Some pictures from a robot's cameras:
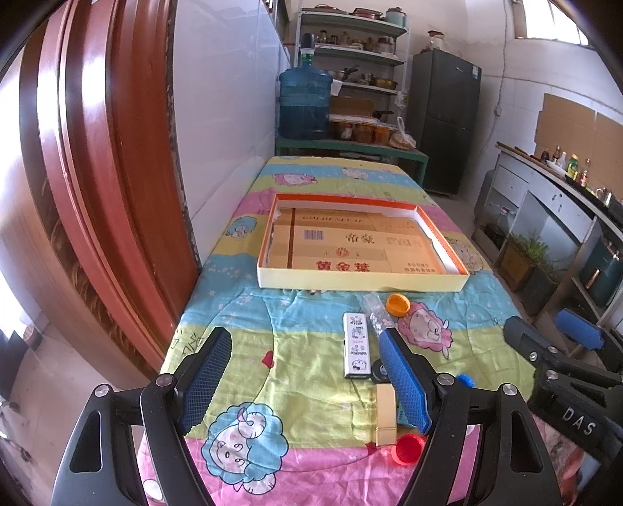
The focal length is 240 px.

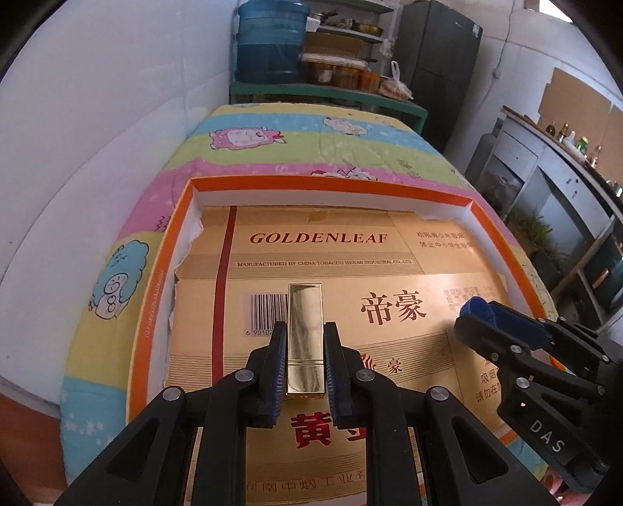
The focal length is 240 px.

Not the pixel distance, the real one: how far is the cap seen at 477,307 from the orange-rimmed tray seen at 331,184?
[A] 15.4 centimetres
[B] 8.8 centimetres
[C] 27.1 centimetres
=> [A]
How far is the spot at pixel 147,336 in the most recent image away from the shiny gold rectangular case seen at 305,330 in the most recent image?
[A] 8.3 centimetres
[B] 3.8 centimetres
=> [A]
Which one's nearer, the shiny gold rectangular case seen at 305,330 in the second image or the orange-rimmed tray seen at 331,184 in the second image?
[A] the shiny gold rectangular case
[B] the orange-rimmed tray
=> [A]
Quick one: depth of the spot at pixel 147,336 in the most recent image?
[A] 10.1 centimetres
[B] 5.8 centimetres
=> [A]
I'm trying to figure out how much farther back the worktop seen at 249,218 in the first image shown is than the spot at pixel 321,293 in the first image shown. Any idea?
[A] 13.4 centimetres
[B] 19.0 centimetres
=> [A]
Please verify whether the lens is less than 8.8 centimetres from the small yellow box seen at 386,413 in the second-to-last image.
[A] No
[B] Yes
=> [A]
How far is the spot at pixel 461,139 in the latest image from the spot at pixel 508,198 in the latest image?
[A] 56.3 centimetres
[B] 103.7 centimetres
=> [B]
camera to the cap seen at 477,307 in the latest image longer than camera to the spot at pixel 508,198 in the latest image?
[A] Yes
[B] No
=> [B]
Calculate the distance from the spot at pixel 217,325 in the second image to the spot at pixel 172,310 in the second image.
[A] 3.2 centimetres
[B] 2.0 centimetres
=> [A]
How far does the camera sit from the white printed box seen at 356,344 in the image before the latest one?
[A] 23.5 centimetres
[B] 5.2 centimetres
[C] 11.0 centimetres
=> [A]
